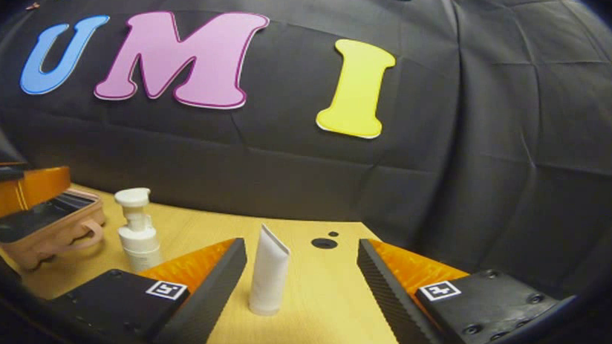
In this picture, how far from the camera is the white pump bottle? (in mm) Format: JSON Answer: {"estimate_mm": 204}
